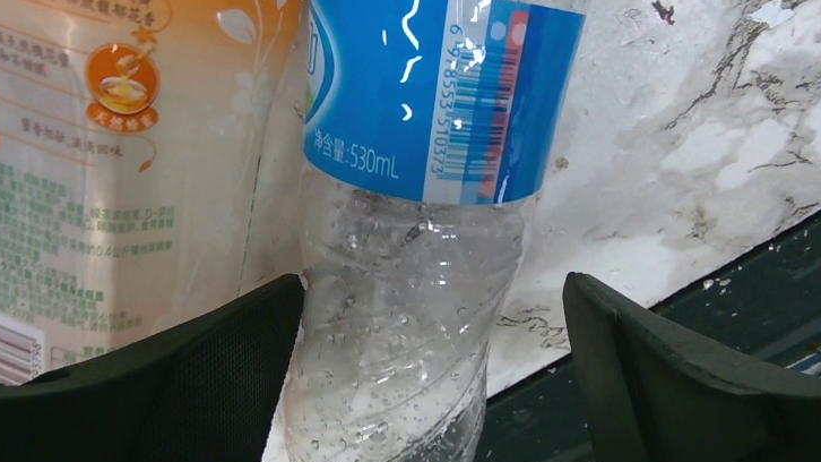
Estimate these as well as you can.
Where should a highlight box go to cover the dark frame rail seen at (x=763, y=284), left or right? right
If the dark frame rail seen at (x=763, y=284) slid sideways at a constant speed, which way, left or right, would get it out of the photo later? left
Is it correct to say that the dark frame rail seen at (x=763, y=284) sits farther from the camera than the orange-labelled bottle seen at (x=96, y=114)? yes
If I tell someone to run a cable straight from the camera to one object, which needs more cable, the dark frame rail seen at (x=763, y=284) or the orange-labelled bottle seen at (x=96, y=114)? the dark frame rail
